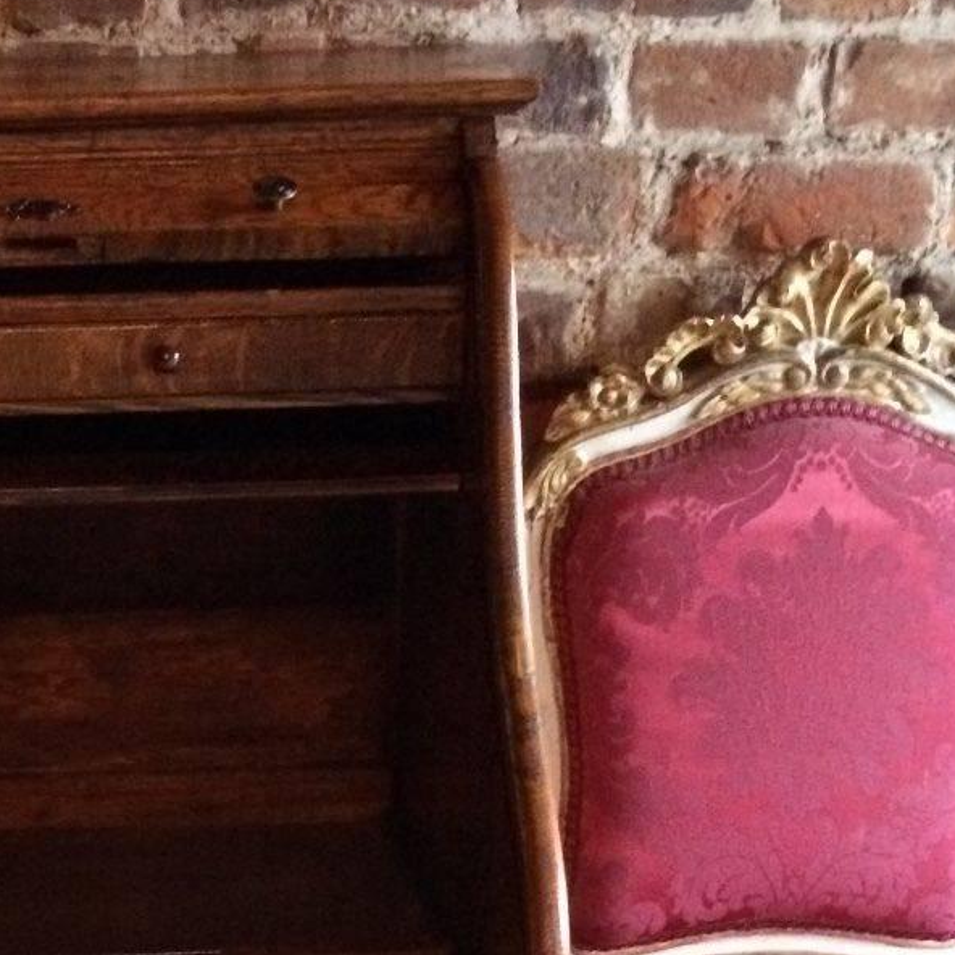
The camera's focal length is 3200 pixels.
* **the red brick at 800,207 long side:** 0.20m
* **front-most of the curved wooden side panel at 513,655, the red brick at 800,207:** the curved wooden side panel
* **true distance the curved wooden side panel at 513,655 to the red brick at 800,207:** 0.61m
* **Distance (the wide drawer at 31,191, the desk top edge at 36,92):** 0.07m
